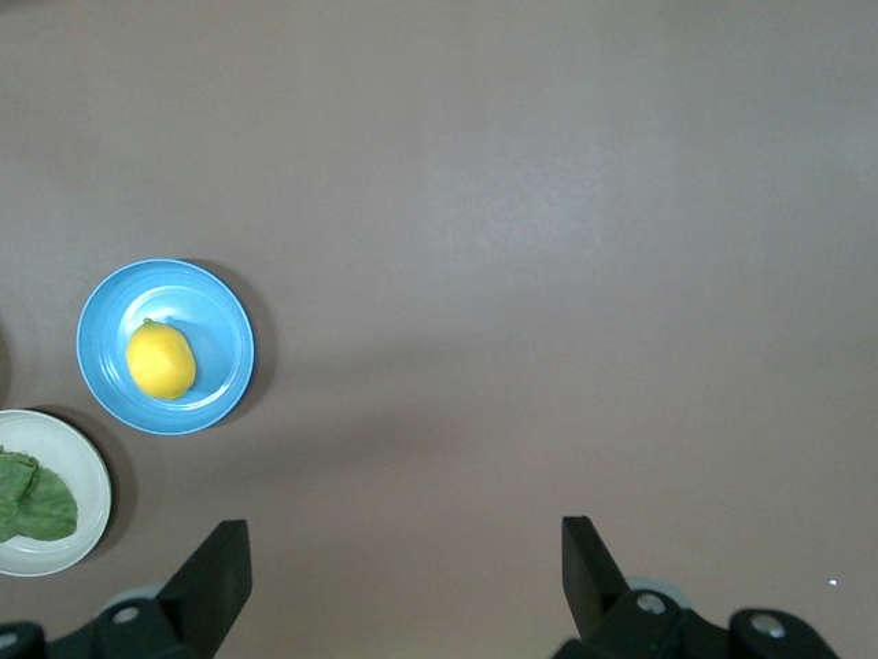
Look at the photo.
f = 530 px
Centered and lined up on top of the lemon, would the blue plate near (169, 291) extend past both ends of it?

yes

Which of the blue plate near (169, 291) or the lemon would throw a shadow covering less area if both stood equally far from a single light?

the lemon

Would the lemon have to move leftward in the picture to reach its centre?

no

